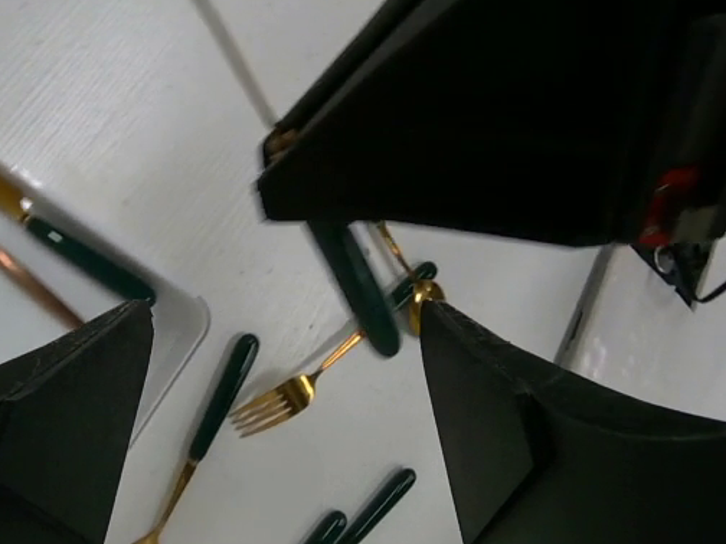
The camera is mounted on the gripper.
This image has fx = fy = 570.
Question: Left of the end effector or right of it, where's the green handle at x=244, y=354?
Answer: Left.

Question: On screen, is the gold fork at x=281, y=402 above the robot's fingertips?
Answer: No.

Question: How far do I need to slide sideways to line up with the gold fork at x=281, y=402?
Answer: Left by 0.8 cm.

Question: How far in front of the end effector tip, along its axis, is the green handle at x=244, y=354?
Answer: 9.3 cm.

